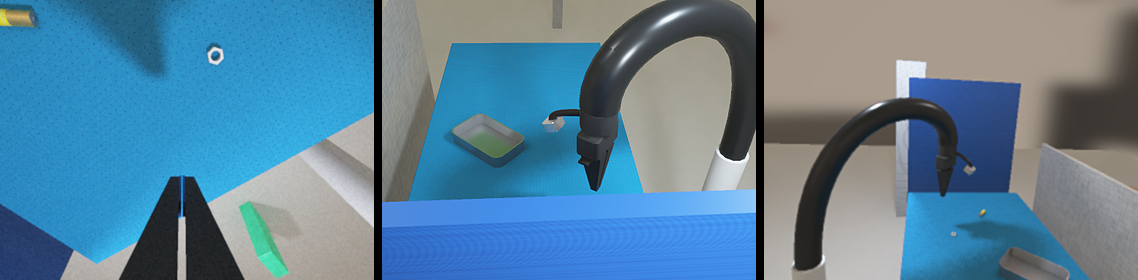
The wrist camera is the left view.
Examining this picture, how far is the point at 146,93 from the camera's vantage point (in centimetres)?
24.7

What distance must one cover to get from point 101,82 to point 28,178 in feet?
0.604

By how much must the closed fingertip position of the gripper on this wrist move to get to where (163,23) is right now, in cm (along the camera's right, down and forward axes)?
(-2.1, -15.4, 6.1)

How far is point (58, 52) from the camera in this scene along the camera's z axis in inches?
8.72

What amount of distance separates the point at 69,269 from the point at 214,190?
6.743ft

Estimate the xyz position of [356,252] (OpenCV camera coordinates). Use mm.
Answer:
(1546, 1027, 1870)

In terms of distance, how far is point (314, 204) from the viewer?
1.557 m

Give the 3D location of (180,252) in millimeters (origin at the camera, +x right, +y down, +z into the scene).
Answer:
(-52, 953, 1735)

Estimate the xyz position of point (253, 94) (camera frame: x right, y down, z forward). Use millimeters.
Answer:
(83, -57, 254)

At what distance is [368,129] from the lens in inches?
50.40

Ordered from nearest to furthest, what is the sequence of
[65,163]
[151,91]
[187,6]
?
[187,6]
[151,91]
[65,163]

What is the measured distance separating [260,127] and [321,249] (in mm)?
2140

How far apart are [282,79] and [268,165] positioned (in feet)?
0.415

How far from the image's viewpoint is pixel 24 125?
257 millimetres

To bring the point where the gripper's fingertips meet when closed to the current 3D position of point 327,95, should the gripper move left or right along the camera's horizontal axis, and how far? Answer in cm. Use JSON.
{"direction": "right", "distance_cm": 18.2}

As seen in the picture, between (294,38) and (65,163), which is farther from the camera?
(65,163)

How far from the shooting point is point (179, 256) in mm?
1757

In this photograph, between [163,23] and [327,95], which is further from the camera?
[327,95]

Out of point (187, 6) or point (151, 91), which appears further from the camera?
point (151, 91)

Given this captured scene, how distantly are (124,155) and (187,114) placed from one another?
0.346 feet

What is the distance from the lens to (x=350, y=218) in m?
1.652

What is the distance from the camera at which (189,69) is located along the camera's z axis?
0.776ft

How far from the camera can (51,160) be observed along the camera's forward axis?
0.924ft

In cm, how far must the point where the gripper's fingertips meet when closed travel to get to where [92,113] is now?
16.5

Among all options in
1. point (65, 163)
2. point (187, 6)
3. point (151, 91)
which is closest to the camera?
point (187, 6)

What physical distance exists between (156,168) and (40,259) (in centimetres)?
36.9
